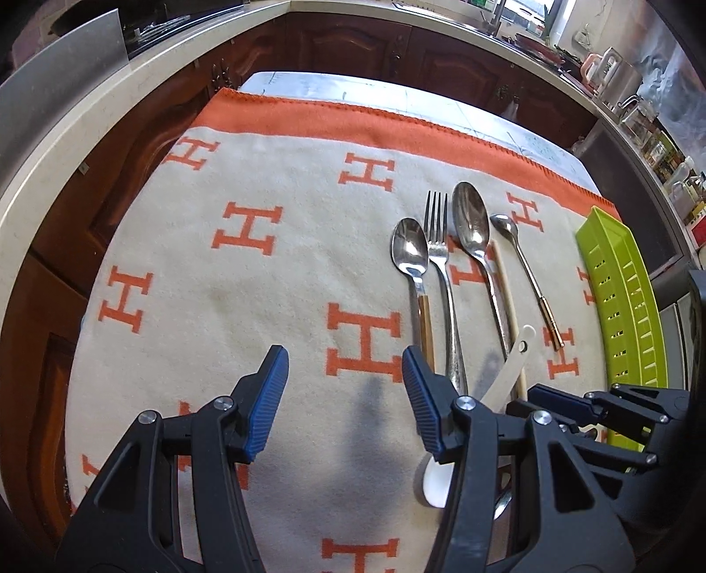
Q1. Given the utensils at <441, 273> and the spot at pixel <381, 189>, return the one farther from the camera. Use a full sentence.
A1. Between the spot at pixel <381, 189> and the utensils at <441, 273>, the one that lies farther from the camera is the spot at pixel <381, 189>.

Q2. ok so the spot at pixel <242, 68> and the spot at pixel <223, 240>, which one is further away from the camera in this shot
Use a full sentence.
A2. Ranking the spot at pixel <242, 68> and the spot at pixel <223, 240> by depth, the farther comes out as the spot at pixel <242, 68>.

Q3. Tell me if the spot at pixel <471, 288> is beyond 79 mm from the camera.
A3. Yes

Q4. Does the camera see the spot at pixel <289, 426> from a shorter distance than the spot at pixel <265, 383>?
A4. No

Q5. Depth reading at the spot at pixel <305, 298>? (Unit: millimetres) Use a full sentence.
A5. The spot at pixel <305, 298> lies at roughly 160 mm from the camera.

